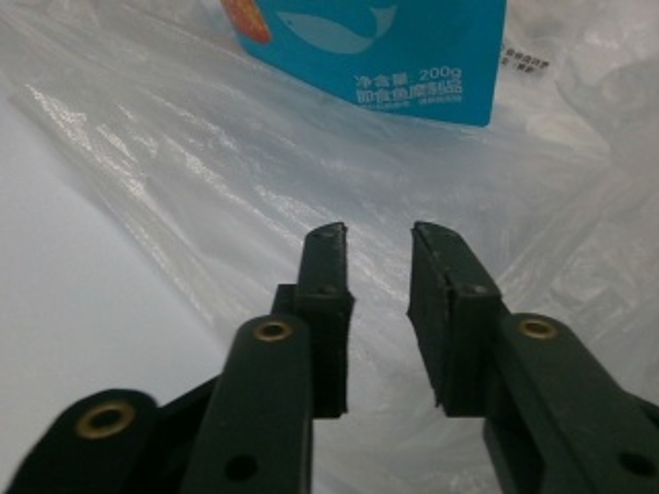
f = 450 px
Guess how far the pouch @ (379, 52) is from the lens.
roughly 14.5 cm
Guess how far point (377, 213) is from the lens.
roughly 16.4 cm
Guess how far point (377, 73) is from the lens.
roughly 15.6 cm
